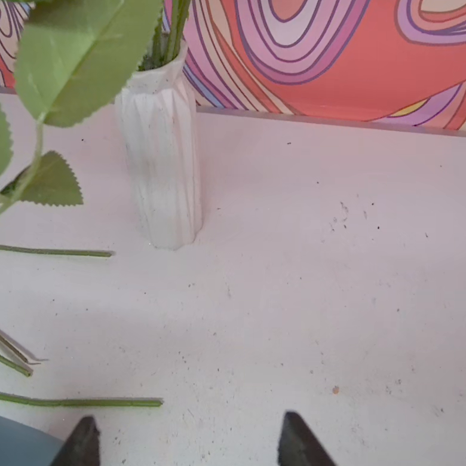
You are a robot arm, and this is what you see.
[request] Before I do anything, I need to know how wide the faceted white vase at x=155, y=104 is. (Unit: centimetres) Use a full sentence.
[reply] A gripper closing on the faceted white vase at x=155, y=104 needs an opening of about 7.2 cm.
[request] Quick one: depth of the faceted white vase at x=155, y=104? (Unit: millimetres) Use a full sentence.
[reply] The camera is separated from the faceted white vase at x=155, y=104 by 370 mm.
